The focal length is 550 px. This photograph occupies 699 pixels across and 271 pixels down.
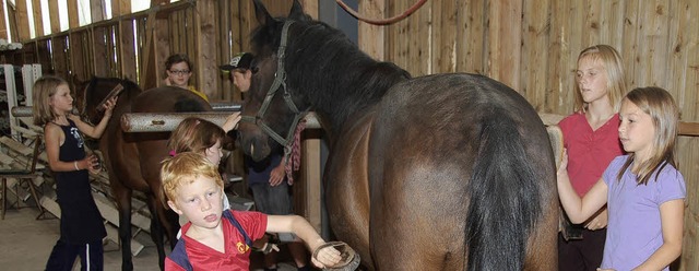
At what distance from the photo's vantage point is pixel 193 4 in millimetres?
7180

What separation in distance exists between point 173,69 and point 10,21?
18191 millimetres

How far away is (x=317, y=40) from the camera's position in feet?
9.29

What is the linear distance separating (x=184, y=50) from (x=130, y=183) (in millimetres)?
3902

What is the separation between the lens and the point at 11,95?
10.4 metres

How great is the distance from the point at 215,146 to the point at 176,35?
6.08 metres

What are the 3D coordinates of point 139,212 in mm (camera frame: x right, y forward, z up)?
(-2348, 6121, -860)

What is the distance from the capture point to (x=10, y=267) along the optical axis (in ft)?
17.0

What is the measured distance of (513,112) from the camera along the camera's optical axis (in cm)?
169

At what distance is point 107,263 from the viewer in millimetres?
5195

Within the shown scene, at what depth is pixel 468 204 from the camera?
5.16 feet

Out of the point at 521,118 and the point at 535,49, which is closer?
the point at 521,118

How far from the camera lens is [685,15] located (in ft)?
8.90

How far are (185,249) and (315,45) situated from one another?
1357 mm

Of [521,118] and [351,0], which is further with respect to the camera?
[351,0]

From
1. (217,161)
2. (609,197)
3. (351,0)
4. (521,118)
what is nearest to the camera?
(521,118)

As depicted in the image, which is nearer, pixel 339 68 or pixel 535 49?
pixel 339 68

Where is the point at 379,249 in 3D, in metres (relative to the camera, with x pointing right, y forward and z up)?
(0.10, 1.85, -0.38)

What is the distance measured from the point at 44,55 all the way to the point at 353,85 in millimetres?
16561

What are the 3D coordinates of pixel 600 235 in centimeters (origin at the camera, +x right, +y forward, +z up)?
(113, 247, -45)

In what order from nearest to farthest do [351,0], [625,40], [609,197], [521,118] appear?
[521,118] < [609,197] < [625,40] < [351,0]

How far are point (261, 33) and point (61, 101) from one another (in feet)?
5.31

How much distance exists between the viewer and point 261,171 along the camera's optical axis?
4473mm
